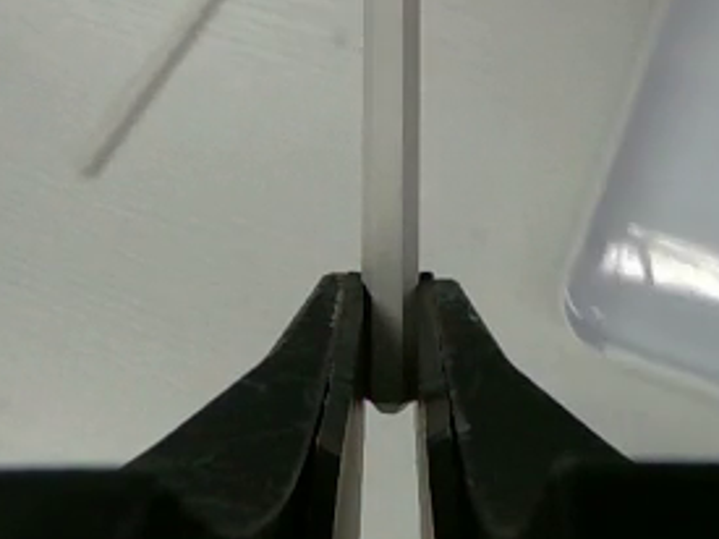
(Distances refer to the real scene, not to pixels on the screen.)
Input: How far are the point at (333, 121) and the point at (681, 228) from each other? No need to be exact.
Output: about 13 centimetres
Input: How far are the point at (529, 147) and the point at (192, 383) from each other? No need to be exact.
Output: about 15 centimetres
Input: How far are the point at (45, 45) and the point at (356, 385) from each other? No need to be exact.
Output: about 29 centimetres
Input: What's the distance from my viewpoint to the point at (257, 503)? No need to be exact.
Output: about 7 centimetres
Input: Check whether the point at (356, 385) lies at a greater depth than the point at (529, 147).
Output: no
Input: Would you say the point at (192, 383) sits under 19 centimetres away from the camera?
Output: no
